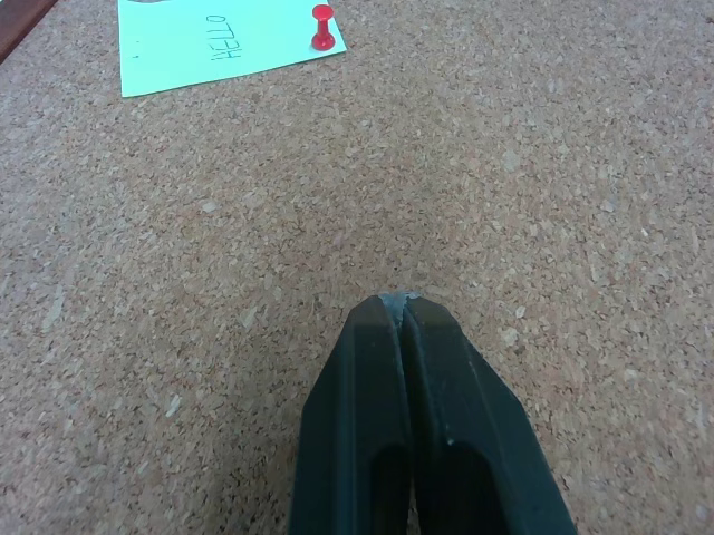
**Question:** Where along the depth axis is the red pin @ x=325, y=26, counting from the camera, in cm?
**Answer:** 14.4 cm

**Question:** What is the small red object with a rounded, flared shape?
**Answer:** It is a push pin.

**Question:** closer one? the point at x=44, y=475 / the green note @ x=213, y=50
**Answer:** The point at x=44, y=475

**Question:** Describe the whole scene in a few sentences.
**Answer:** A dark two-fingered gripper reaches over a speckled brown surface that looks like cork. Near the top left, a pale green note with handwriting is held by a red push pin. A strip of reddish-brown edging shows in the top left corner.

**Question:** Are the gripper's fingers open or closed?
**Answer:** Closed, or nearly so

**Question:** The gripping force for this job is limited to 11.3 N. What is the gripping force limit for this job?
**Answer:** 11.3 N

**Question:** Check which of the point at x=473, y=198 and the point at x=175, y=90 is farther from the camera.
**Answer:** The point at x=175, y=90

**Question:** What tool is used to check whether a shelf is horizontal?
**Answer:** A spirit level

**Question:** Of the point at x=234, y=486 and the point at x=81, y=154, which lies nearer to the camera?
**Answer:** The point at x=234, y=486

